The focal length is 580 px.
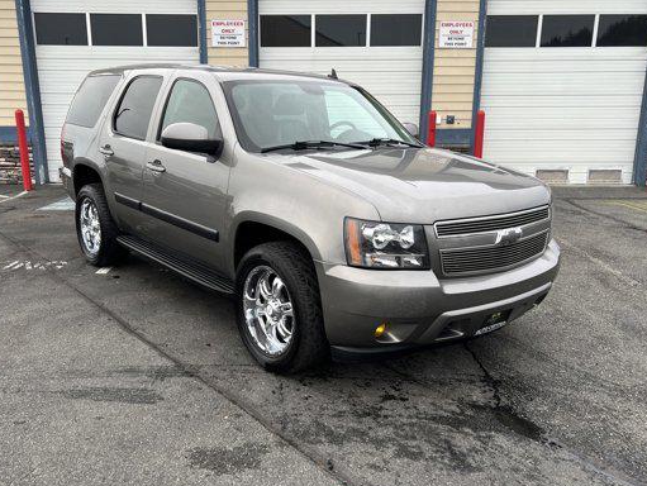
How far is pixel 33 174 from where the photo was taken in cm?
1188

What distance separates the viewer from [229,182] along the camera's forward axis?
3.82 metres

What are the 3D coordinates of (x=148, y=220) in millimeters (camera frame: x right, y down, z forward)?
(-1435, -181, 4763)

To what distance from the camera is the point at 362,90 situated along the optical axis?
17.0 ft

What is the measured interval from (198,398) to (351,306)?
111cm

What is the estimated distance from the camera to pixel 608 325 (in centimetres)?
473

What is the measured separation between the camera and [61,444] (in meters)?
2.90

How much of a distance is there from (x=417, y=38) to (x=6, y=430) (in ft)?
35.5

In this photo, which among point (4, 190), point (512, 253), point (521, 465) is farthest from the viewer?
point (4, 190)

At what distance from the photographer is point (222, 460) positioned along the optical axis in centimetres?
281

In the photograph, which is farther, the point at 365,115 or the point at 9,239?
the point at 9,239

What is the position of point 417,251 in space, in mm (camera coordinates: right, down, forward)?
(493, 44, 3090)

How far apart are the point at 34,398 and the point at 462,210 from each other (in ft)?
8.81

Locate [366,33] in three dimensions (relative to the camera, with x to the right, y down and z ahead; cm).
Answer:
(86, -421, 1185)

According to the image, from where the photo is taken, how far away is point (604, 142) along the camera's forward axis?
12.4m

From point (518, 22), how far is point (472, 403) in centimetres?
1050

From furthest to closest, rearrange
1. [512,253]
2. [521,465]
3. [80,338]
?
[80,338] > [512,253] > [521,465]

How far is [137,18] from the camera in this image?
1172 centimetres

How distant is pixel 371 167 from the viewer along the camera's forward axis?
358cm

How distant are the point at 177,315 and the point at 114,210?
1.32 m

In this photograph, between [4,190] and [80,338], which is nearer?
[80,338]

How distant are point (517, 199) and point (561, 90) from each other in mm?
9879

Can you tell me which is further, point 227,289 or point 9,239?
point 9,239
